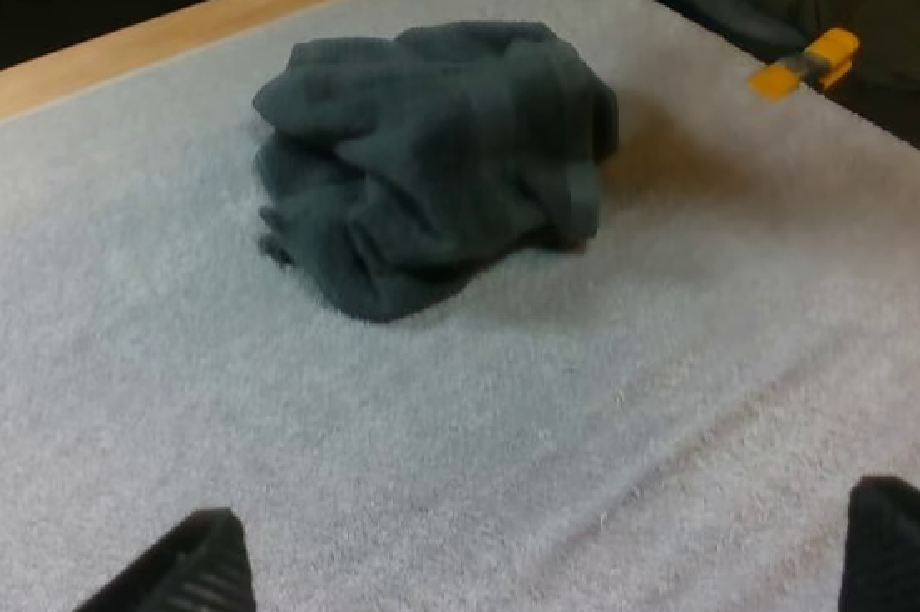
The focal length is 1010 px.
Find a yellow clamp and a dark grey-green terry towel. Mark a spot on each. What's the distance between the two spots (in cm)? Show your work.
Yellow clamp: at (822, 64), depth ~ 71.5 cm
Dark grey-green terry towel: at (435, 150), depth ~ 54.0 cm
Difference across the image ~ 27.3 cm
Depth difference = 71.5 - 54.0 = 17.5 cm
Distance = sqrt(difference across the image**2 + depth difference**2) = sqrt(27.3**2 + 17.5**2) = 32.4 cm
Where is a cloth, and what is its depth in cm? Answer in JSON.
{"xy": [604, 454], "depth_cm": 45.2}
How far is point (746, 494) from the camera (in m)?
0.446
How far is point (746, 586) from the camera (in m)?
0.414
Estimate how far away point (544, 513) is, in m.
0.426
